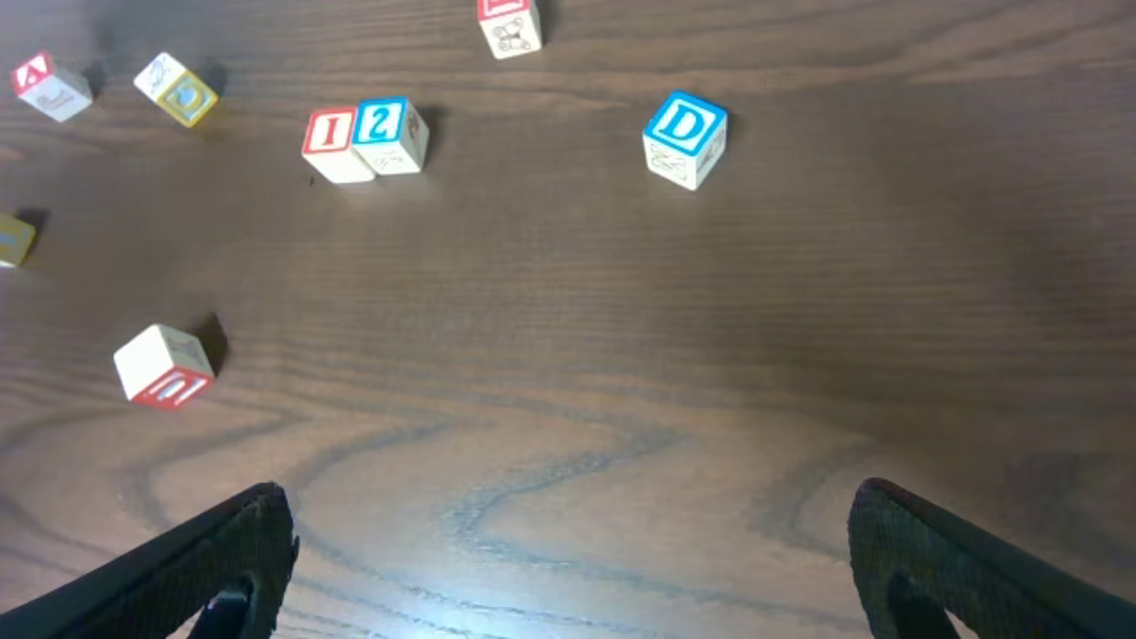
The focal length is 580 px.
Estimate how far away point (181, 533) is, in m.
0.076
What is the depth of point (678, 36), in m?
0.327
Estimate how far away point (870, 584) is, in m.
0.086
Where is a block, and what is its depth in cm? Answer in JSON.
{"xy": [684, 134], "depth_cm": 27.1}
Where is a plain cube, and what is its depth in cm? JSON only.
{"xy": [522, 29], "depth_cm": 33.1}
